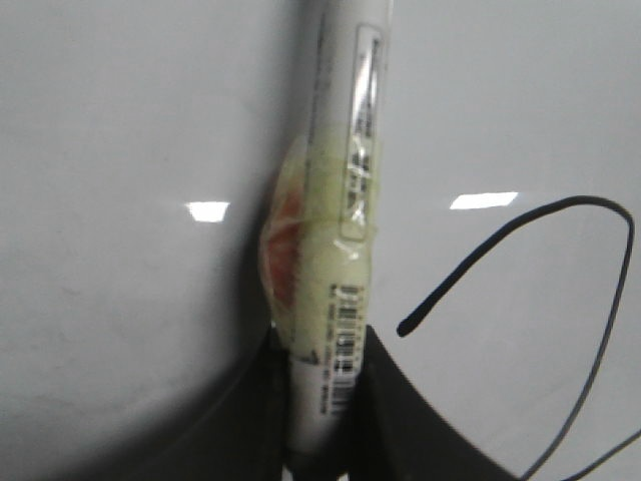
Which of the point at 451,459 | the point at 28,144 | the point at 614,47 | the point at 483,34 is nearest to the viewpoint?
the point at 451,459

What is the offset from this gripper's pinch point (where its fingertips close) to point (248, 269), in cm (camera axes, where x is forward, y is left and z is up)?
(0.1, 1.7, 2.1)

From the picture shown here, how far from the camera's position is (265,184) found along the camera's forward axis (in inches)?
4.61

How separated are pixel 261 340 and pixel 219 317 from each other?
12 millimetres

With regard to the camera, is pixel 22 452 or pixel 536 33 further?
pixel 536 33

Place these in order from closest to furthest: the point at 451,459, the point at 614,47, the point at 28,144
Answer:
the point at 451,459, the point at 28,144, the point at 614,47

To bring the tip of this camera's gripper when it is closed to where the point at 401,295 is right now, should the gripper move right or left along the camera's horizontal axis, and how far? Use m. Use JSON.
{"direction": "right", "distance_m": 0.023}

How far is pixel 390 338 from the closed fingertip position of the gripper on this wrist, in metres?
0.028

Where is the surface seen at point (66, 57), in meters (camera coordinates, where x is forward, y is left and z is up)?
(0.097, 0.050, 0.032)

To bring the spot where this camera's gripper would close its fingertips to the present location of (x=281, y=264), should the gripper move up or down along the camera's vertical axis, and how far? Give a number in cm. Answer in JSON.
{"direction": "up", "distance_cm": 2.4}

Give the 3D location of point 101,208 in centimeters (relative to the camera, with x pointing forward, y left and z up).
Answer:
(10.3, 4.5, 0.2)

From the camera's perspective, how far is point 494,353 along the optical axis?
0.155 metres

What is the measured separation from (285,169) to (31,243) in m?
0.052

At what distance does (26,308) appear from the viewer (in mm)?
99

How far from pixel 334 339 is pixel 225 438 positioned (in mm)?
27

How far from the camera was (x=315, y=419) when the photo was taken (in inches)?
3.53

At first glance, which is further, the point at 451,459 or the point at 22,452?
the point at 22,452

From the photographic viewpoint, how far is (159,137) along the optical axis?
10.6cm

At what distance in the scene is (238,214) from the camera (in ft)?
0.378

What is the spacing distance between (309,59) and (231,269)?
2.09 inches

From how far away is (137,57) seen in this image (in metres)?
0.103

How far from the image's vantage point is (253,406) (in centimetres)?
7.9

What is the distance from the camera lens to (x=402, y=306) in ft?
0.451

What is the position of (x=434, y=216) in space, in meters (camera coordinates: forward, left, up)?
(0.139, -0.032, 0.001)

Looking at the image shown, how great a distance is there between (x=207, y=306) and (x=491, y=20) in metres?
0.110

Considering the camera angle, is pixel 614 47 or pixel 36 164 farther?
pixel 614 47
